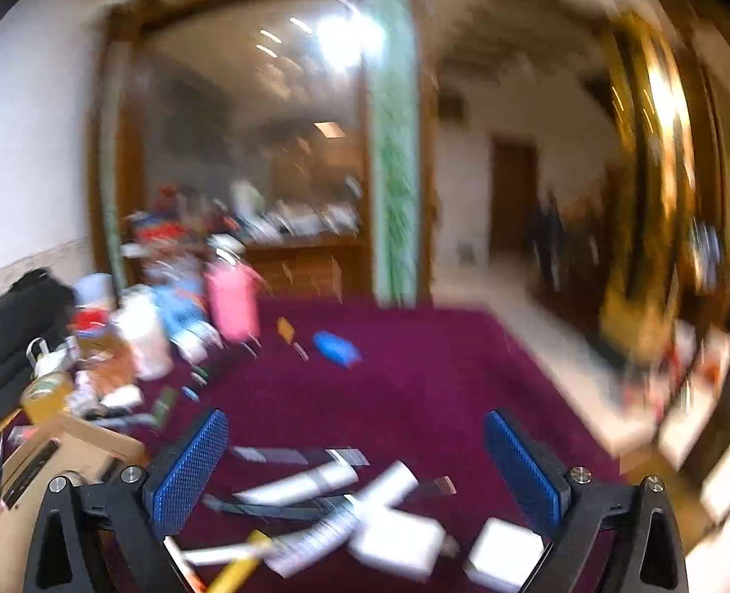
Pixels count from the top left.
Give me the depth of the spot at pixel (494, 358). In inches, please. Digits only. 19.1
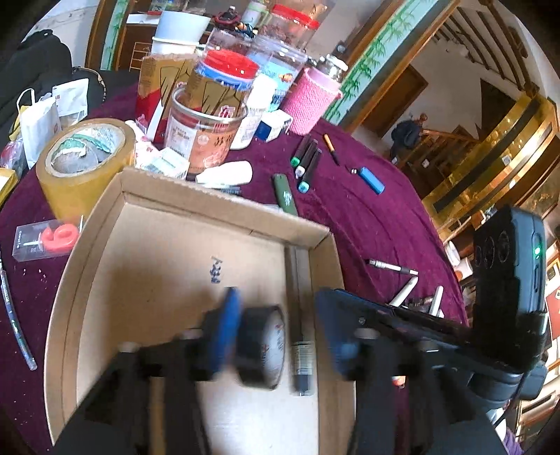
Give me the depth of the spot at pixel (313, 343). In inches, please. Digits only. 6.8
